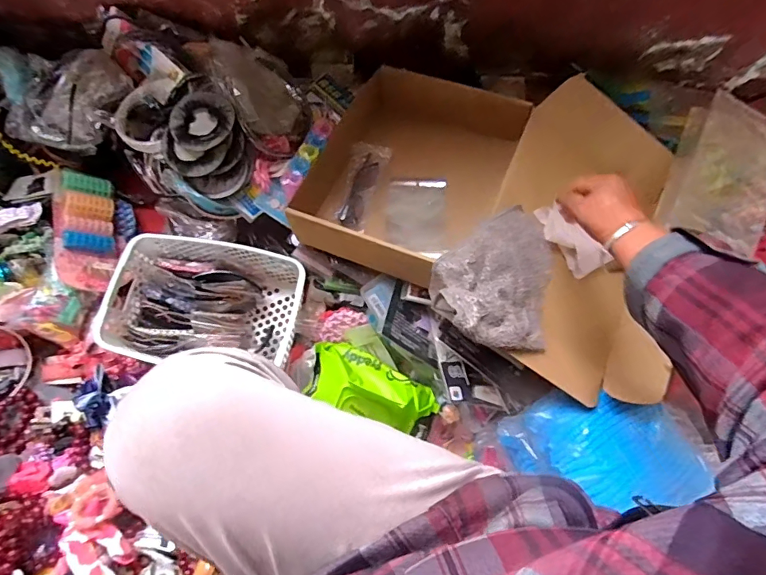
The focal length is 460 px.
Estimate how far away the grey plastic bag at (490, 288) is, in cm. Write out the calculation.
Edge pixels: (516, 205), (516, 351)
True size ≈ 18.5 cm
Size in pixels = 351 − 205 = 146 px
Distance from the camera = focal length × true size / size in pixels = 460 × 18.5 / 146 = 58.3 cm
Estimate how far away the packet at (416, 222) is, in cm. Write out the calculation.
Edge pixels: (416, 178), (416, 252)
True size ≈ 11.6 cm
Size in pixels = 252 − 178 = 74 px
Distance from the camera = focal length × true size / size in pixels = 460 × 11.6 / 74 = 72.1 cm
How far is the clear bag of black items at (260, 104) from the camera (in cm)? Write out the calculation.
Edge pixels: (213, 37), (292, 155)
True size ≈ 22.6 cm
Size in pixels = √((292 − 213)² + (155 − 37)²) = 142 px
Distance from the camera = focal length × true size / size in pixels = 460 × 22.6 / 142 = 73.2 cm
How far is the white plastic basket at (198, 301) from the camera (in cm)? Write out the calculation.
Edge pixels: (105, 290), (298, 314)
True size ≈ 31.8 cm
Size in pixels = √((298 − 105)² + (314 − 290)²) = 194 px
Distance from the camera = focal length × true size / size in pixels = 460 × 31.8 / 194 = 75.4 cm
